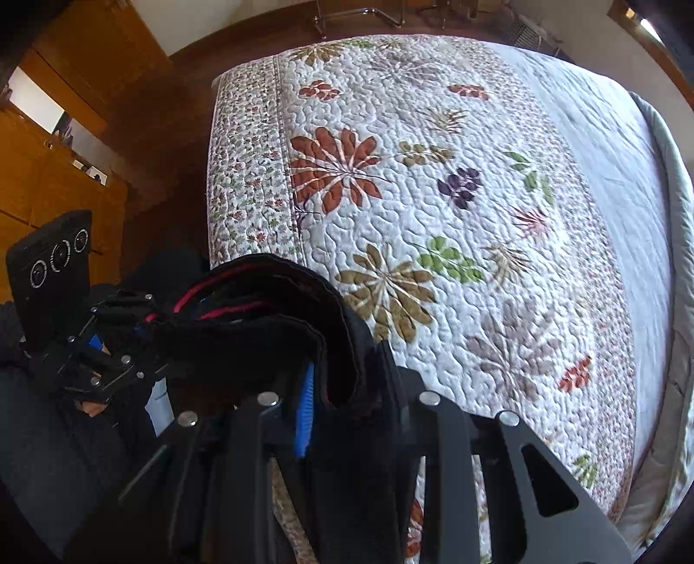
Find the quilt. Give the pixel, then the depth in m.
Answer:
(433, 195), 0.380 m

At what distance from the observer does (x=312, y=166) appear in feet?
1.295

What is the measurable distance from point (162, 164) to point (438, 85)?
54.50 inches

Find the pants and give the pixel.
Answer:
(269,329)

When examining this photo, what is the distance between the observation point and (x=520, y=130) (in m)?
0.410

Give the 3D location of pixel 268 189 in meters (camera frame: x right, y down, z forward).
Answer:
(-0.130, -0.152, 0.395)

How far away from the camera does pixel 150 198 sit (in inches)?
40.42

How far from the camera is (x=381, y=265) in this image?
0.365 meters

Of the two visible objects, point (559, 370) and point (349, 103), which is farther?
point (349, 103)

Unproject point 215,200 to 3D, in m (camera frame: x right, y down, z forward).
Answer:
(-0.228, -0.143, 0.398)

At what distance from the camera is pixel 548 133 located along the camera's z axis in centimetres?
41.7

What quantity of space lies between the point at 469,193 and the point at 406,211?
0.114 m

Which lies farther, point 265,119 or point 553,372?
point 265,119

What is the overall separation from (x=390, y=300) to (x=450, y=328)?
0.308 feet

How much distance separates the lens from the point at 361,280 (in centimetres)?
36.3

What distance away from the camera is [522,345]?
1.092ft

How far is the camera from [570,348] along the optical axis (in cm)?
33.6

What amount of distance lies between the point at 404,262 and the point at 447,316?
0.096m

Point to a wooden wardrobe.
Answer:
(47,173)
